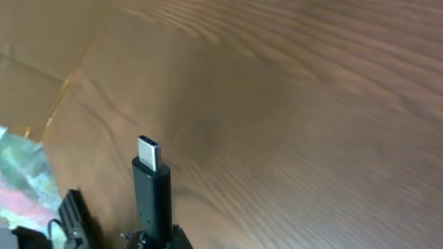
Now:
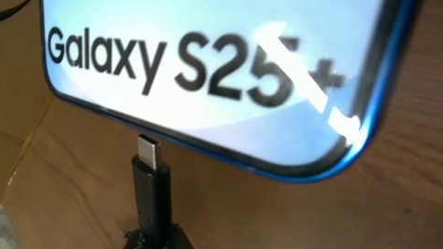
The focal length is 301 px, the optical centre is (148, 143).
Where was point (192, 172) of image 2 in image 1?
[214, 110]
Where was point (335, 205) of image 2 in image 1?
[360, 145]
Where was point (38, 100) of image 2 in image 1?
[76, 42]
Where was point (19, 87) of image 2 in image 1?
[58, 28]
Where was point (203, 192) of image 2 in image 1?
[222, 130]
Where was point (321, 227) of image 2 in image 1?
[340, 167]
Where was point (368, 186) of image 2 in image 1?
[403, 124]
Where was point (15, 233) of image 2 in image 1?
[51, 168]
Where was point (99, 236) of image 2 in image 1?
[121, 171]
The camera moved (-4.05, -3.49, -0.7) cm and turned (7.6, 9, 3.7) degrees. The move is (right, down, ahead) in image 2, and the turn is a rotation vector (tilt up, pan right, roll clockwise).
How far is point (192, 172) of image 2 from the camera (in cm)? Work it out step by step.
In image 1: (214, 110)
Lens distortion: small
Corrected for the turn = (214, 110) rotated by (-7.6, -9, -3.7) degrees = (165, 148)
Parallax in x = 165 − 192 = -27 px
Pixels from centre = 165 − 148 = 17 px
Depth = (focal length × move right − pixels from centre × move ahead) ÷ parallax = (301 × (-4.05) − 17 × (-0.7)) ÷ (-27) = (-1219.05 − (-11.9)) ÷ (-27) = -1207.15 ÷ (-27) = 44.7 cm
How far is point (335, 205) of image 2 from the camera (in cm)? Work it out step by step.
In image 1: (360, 145)
Lens distortion: small
Corrected for the turn = (360, 145) rotated by (-7.6, -9, -3.7) degrees = (298, 172)
Parallax in x = 298 − 335 = -37 px
Pixels from centre = 298 − 148 = 150 px
Depth = (focal length × move right − pixels from centre × move ahead) ÷ parallax = (301 × (-4.05) − 150 × (-0.7)) ÷ (-37) = (-1219.05 − (-105)) ÷ (-37) = -1114.05 ÷ (-37) = 30.1 cm
